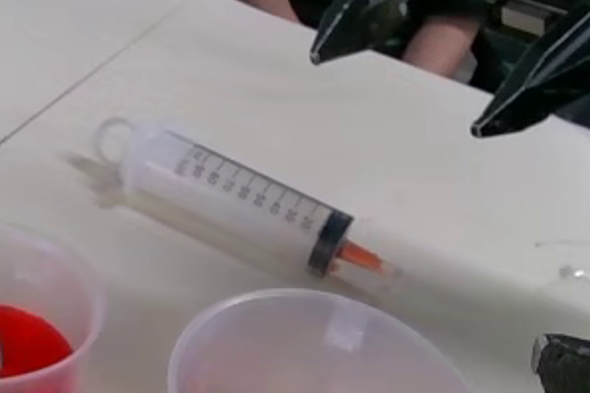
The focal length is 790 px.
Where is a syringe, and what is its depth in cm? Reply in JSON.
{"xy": [168, 170], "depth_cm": 42.9}
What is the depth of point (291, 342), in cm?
25.7
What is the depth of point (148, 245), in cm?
41.6
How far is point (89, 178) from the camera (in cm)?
44.9
